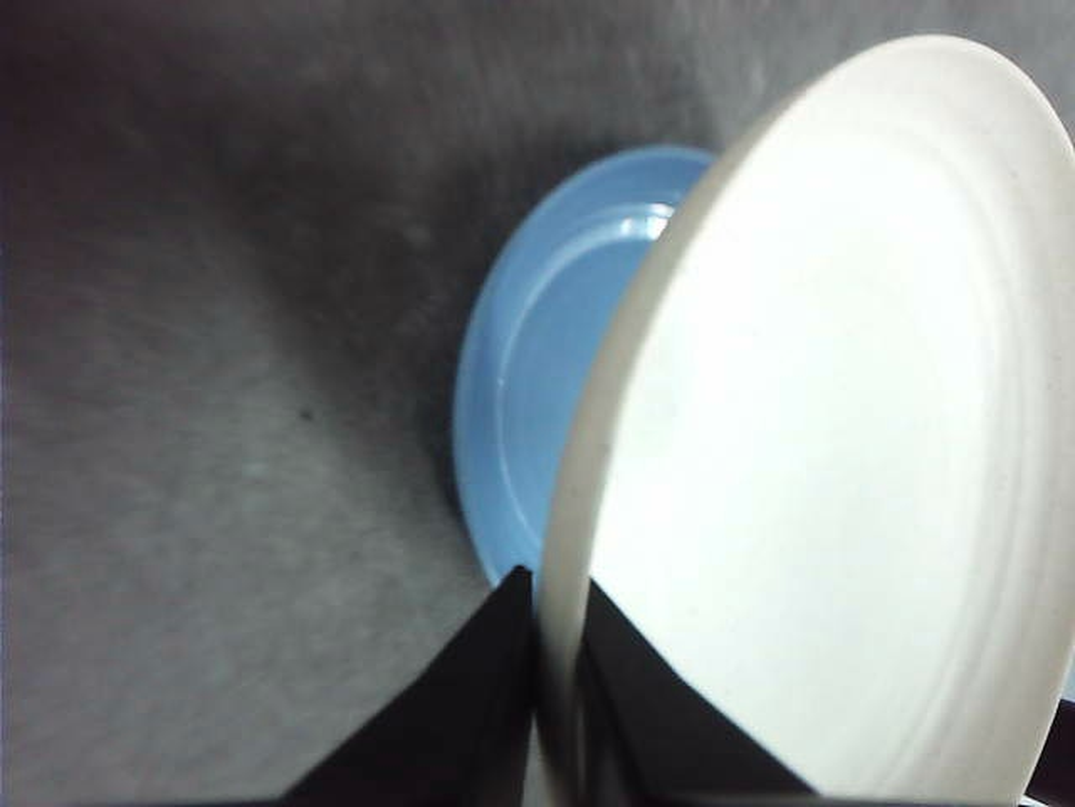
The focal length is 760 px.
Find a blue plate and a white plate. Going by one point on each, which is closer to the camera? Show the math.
Blue plate: pixel (528, 369), depth ≈ 27.2 cm
White plate: pixel (840, 454), depth ≈ 19.3 cm
Depths: 19.3 < 27.2
Answer: white plate
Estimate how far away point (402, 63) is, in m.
0.25
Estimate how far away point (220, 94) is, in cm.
22.1
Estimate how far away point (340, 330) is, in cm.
24.1
